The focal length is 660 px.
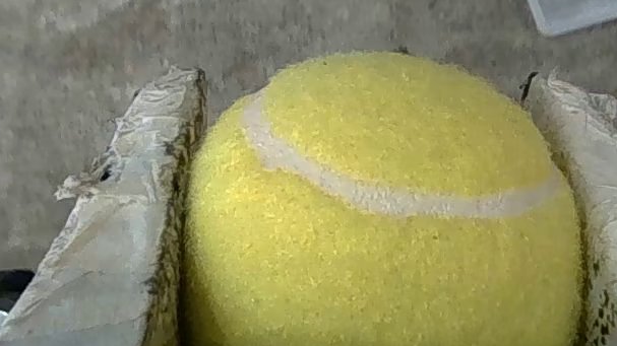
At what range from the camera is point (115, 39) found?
0.66 m

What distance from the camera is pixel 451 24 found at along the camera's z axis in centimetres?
62.3

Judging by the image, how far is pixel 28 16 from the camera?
2.201 feet

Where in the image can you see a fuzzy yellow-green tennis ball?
(380, 253)

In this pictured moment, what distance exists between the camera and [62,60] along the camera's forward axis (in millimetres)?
664
